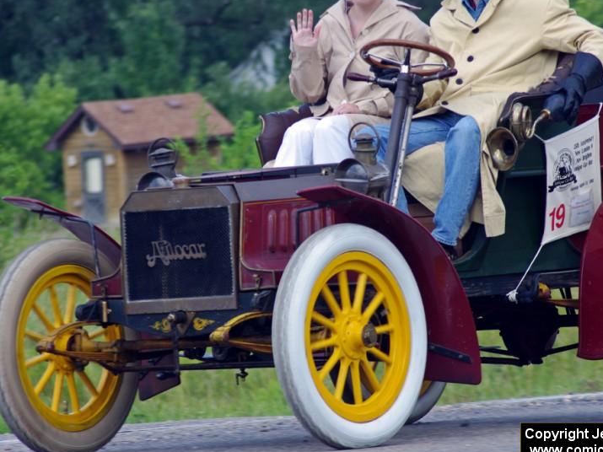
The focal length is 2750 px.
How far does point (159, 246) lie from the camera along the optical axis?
11.3 meters

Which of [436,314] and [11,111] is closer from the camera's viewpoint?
[436,314]

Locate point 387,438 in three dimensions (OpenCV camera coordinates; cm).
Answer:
(34, 84, 1090)

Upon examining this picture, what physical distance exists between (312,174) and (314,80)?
1.61m

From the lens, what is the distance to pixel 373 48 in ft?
42.4

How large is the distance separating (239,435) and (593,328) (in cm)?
180

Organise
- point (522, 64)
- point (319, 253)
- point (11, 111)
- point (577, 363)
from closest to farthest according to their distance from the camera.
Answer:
point (319, 253) → point (522, 64) → point (577, 363) → point (11, 111)

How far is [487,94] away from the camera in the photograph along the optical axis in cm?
1250

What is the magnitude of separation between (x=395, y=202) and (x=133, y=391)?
1.59 metres

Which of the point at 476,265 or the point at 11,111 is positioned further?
the point at 11,111

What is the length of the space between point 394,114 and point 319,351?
1240mm

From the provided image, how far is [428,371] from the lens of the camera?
11.7 metres

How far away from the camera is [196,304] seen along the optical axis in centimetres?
1107

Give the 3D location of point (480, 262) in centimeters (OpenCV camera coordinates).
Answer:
(79, 16, 1216)

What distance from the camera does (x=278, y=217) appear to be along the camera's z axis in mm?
11141

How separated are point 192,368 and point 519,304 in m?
2.16

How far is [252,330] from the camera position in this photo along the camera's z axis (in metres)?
11.5

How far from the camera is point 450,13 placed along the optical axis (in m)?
13.3

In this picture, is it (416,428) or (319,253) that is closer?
(319,253)

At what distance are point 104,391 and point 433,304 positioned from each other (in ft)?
5.22

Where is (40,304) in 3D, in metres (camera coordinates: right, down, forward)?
(-1.25, 0.38, 13.20)

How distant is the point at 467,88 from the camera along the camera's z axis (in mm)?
12799

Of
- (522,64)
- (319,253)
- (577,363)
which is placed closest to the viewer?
(319,253)
